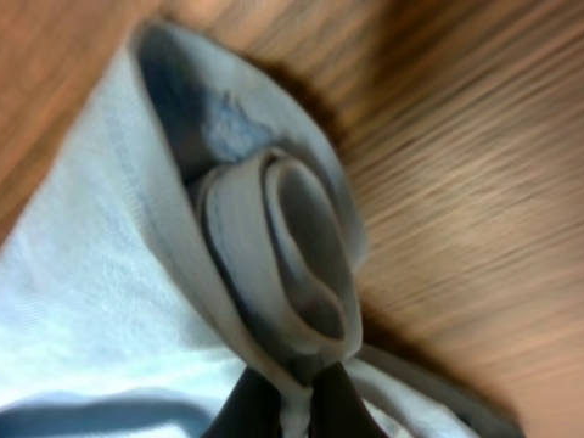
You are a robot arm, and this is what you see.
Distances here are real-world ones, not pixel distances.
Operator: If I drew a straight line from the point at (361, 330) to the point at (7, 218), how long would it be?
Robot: About 106 millimetres
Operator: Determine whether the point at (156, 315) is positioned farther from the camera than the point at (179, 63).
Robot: Yes
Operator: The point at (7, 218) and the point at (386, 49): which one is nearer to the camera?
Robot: The point at (386, 49)
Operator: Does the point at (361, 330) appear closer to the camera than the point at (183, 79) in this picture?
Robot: No
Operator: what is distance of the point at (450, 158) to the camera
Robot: About 81 millimetres
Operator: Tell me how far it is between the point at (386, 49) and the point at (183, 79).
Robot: About 38 millimetres
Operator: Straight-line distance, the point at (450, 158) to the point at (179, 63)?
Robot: About 57 millimetres
